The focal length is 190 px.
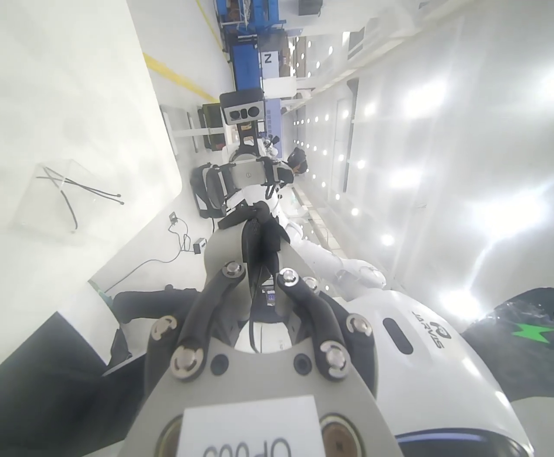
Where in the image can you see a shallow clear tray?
(26, 208)

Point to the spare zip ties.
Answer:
(82, 188)

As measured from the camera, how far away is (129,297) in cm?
99.4

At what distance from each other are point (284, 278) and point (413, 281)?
5.403 meters

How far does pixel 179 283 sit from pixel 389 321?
6.311 ft

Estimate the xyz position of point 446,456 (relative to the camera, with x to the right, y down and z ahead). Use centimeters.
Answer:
(25.3, 32.2, 27.1)

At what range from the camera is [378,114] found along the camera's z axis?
471.6cm

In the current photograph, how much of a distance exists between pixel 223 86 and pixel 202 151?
2.745m

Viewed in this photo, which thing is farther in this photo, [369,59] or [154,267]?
[369,59]

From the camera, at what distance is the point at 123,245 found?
0.386 meters

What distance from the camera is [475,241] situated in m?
3.205

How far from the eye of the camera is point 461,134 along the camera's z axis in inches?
129.34

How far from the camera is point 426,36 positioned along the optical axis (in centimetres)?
368.0

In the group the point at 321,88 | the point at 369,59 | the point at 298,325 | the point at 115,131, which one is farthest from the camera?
the point at 321,88

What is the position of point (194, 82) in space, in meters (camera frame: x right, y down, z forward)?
(-1.024, -2.045, 2.733)

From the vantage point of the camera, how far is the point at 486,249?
10.131 feet

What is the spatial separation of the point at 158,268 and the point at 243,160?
1589 mm

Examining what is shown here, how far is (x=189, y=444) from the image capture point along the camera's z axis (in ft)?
0.147

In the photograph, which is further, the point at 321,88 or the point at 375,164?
the point at 321,88

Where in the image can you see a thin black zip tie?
(255, 299)
